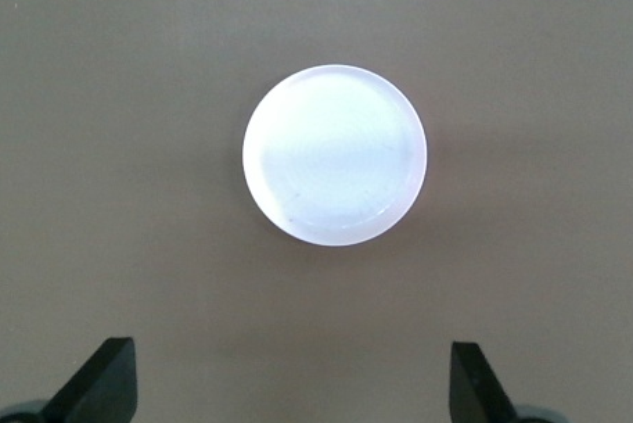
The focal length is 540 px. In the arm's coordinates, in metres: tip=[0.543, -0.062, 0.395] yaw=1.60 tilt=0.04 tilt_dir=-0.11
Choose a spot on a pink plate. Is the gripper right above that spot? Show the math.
Pink plate: pixel (334, 157)
Spot straight below the gripper: (320, 156)
Error right in the picture ≈ 0.014 m
Error up in the picture ≈ -0.001 m
Picture right, in the arm's axes = (cos(yaw), sin(yaw)) = (cos(1.60), sin(1.60)) = (-0.029, 1.000)
Picture up, in the arm's axes = (-sin(yaw), cos(yaw)) = (-1.000, -0.029)
Move = error right · picture right + error up · picture up = 0.014 · (-0.029, 1.000) + (-0.001) · (-1.000, -0.029) = (0.001, 0.014) m
New position = tip + move = (0.543, -0.062) + (0.001, 0.014) = (0.544, -0.048) m
Distance to move = √(0.001² + 0.014²) = 0.014 m
Lined up (within 0.02 m)? 0.014 < 0.02, so yes
